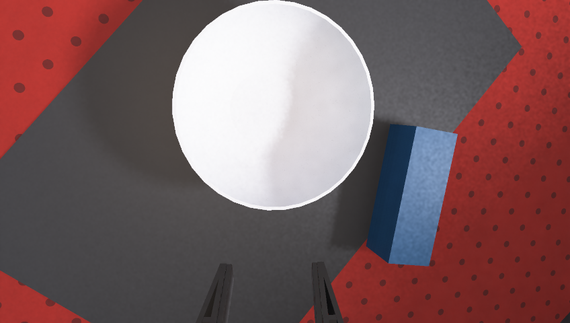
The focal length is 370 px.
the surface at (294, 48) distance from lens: 376 mm
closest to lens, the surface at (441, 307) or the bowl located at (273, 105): the bowl located at (273, 105)
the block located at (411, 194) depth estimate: 399 mm
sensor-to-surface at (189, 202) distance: 391 mm
